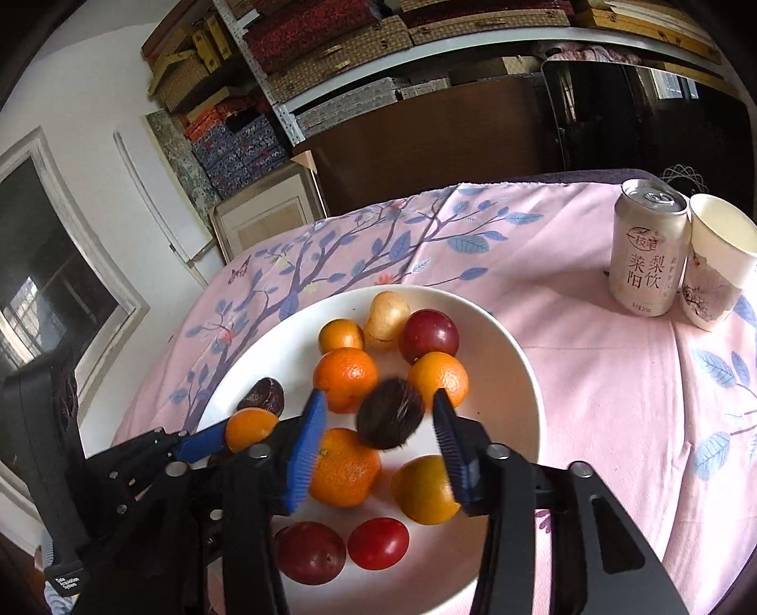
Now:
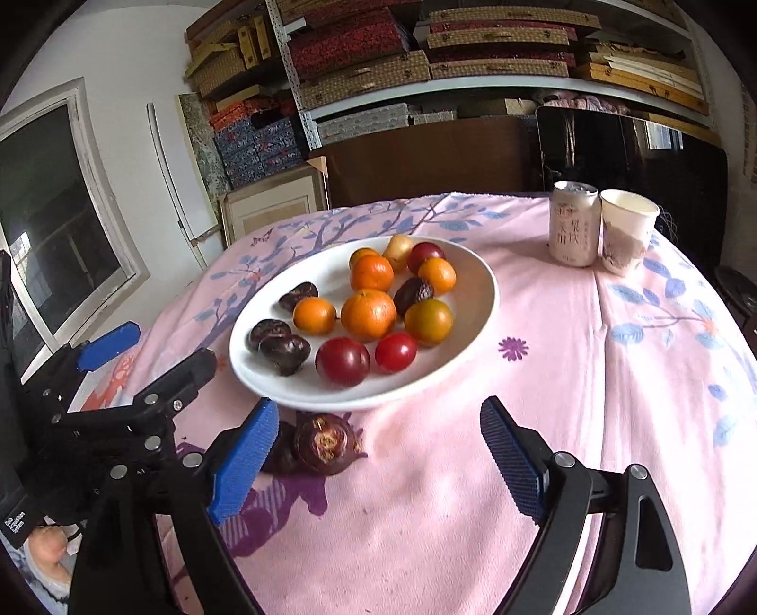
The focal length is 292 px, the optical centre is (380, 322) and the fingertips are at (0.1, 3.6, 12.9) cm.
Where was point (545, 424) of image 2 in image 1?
out of view
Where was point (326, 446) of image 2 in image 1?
out of view
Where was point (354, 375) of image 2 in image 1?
[320, 577]
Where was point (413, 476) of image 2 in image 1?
out of view
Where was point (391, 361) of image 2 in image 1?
[372, 560]
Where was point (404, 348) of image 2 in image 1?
[391, 543]
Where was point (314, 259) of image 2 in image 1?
[279, 330]
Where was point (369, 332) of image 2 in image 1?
[341, 503]
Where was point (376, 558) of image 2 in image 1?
out of view
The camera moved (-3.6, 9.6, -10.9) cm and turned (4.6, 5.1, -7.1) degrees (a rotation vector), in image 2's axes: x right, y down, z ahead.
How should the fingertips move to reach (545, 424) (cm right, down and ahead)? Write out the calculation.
Same point in image 1: out of view, so can't triangulate
Estimated depth ≈ 16.0 cm
Right of the camera ≈ 10.8 cm
Down from the camera ≈ 6.6 cm
Offset = (right, down, depth) − fingertips = (10.8, 6.6, 16.0) − (0.1, 3.6, 12.9) = (10.7, 3.0, 3.1) cm
If I closed now, would that point be between the fingertips? no
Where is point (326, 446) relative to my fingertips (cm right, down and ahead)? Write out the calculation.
Same point in image 1: out of view, so can't triangulate
Estimated depth ≈ 16.4 cm
Right of the camera ≈ -3.3 cm
Down from the camera ≈ 7.5 cm
Offset = (right, down, depth) − fingertips = (-3.3, 7.5, 16.4) − (0.1, 3.6, 12.9) = (-3.4, 3.9, 3.5) cm
If I closed now, would that point be between the fingertips? no
